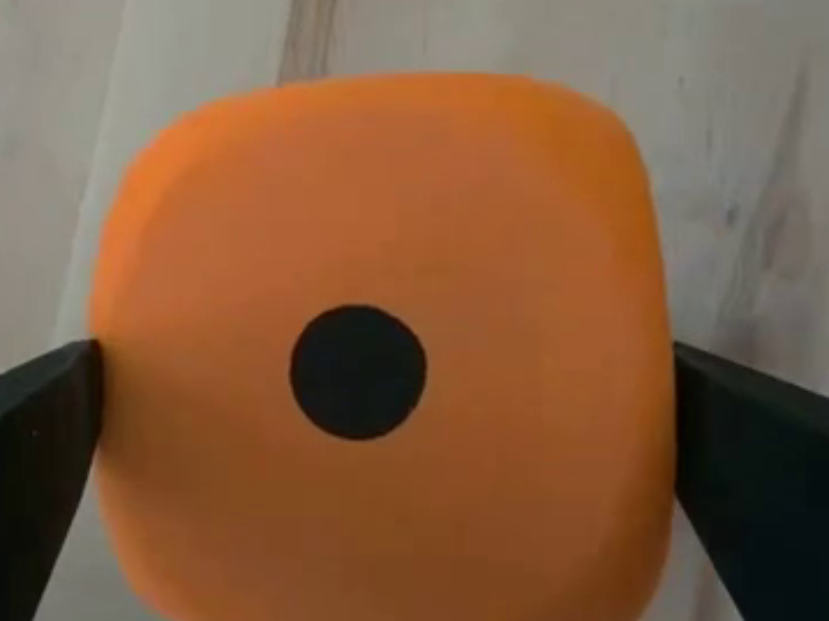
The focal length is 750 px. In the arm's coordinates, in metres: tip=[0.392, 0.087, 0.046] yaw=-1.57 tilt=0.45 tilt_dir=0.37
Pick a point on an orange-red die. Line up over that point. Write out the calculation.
Orange-red die: at (370, 347)
Spot straight below the gripper: (377, 367)
Offset right in the image ≈ 0.000 m
Offset up in the image ≈ 0.003 m
Image right, in the arm's axes = (cos(yaw), sin(yaw)) = (cos(-1.57), sin(-1.57)) = (0.001, -1.000)
Image up, in the arm's axes = (-sin(yaw), cos(yaw)) = (1.000, 0.001)
Move = offset right · image right + offset up · image up = 0.000 · (0.001, -1.000) + 0.003 · (1.000, 0.001) = (0.003, 0.000) m
New position = tip + move = (0.392, 0.087) + (0.003, 0.000) = (0.395, 0.087) m
Distance to move = √(0.003² + 0.000²) = 0.003 m
Lined up before the move (within 0.02 m)? 0.003 < 0.02, so yes
